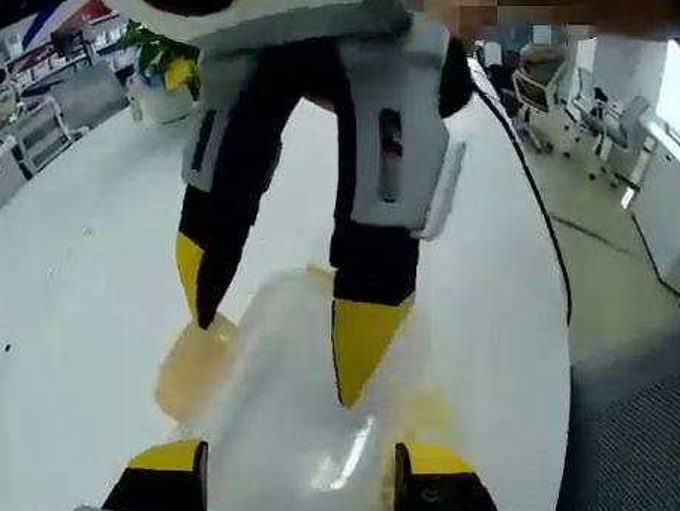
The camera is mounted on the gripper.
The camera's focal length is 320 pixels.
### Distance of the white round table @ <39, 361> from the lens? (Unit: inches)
8.4

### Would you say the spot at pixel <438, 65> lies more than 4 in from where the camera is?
No.

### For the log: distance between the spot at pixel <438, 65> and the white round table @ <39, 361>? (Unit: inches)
16.3

